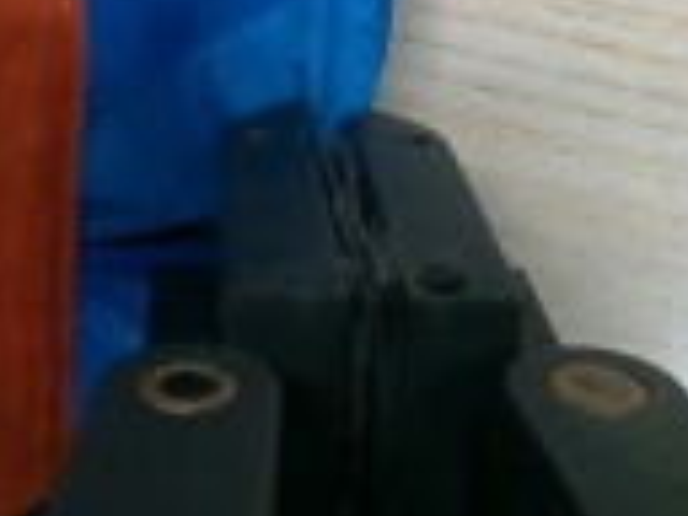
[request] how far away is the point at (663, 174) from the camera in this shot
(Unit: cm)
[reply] 11.1 centimeters
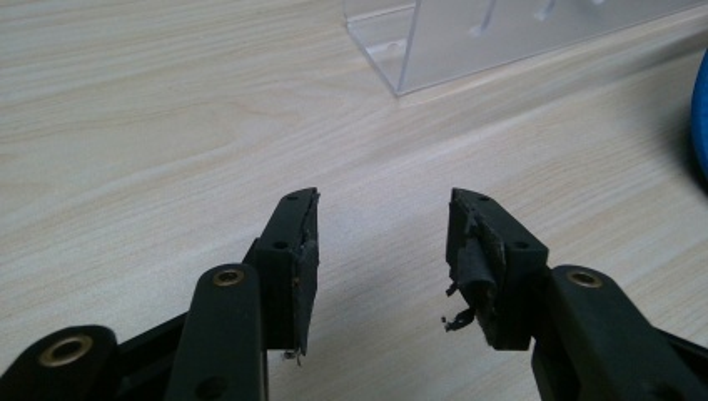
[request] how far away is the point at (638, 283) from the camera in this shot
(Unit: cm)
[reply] 13.7 centimeters
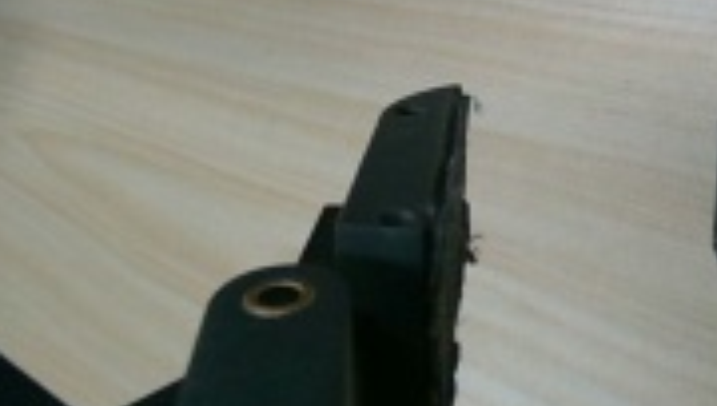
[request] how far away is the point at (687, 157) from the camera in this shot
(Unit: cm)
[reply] 15.9 centimeters
